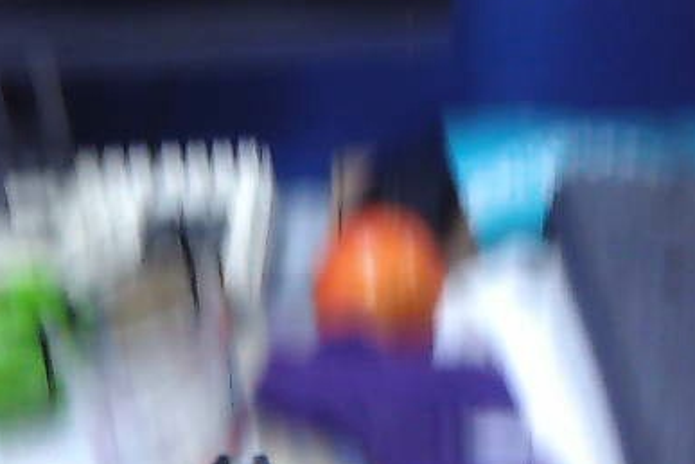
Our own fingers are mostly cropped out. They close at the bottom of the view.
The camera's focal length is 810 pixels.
How far must I translate sideways so my jaws align with the purple strap seen at (421, 423)?
(1) 5.0 cm to the right
(2) 5.0 cm to the left
-> 1
Still short of the purple strap seen at (421, 423) after the jaws advance 40 cm straight ahead?
(1) No
(2) Yes
-> 1
